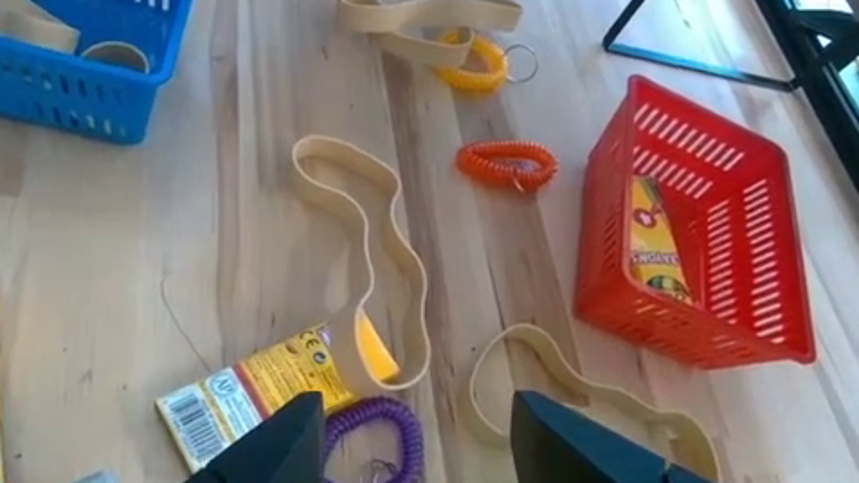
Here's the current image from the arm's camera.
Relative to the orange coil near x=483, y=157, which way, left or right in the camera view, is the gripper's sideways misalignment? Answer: Left
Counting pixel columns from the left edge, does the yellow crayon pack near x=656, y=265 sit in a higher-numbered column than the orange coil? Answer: Yes
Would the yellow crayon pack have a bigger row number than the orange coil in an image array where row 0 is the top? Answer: Yes
